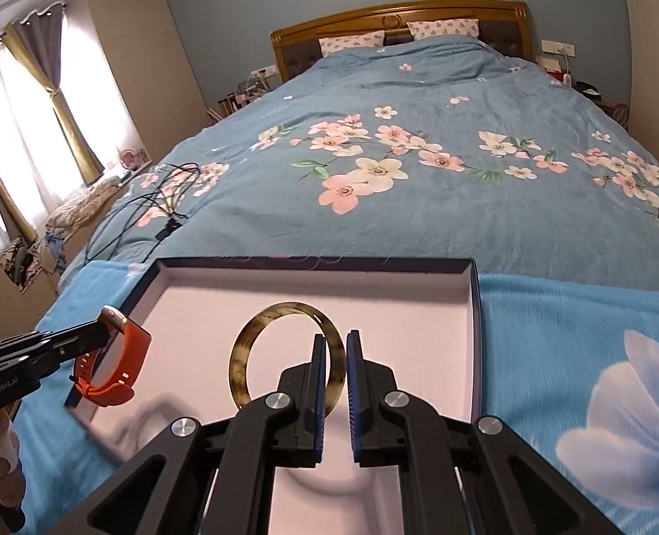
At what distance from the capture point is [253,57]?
1983 mm

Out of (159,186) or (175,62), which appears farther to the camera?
(175,62)

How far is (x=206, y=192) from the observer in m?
0.735

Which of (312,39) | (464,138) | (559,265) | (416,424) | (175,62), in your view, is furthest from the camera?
(175,62)

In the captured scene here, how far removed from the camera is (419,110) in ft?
2.366

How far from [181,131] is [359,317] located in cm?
274.9

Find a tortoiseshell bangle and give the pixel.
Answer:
(246,346)

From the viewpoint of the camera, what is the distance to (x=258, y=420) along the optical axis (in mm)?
65

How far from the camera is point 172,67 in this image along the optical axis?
1977 mm

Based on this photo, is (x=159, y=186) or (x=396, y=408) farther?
(x=159, y=186)

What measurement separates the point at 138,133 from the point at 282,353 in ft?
8.187

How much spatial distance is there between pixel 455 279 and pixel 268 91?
2474 mm

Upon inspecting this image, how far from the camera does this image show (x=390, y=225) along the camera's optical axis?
1.240 feet

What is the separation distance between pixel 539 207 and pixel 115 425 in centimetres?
54.7

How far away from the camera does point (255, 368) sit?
197mm

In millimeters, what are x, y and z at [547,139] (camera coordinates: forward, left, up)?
(522, -506, 299)

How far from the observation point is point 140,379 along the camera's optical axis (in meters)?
0.212

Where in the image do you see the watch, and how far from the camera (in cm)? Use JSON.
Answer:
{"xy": [127, 356], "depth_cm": 13.3}

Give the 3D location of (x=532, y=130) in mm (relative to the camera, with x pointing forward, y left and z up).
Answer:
(566, -498, 339)
